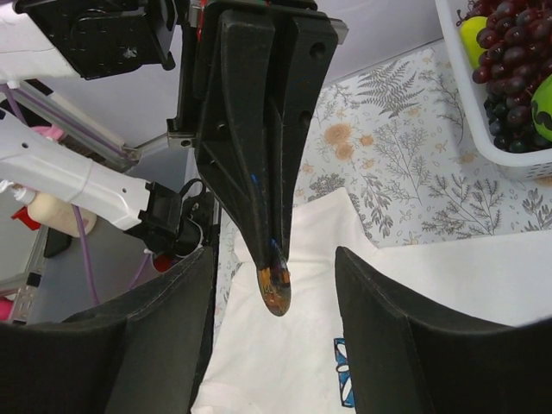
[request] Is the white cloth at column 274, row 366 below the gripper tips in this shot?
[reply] Yes.
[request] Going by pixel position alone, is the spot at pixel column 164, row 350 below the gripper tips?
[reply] Yes.
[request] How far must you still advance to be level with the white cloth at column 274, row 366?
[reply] 4.6 cm in the pointing direction.
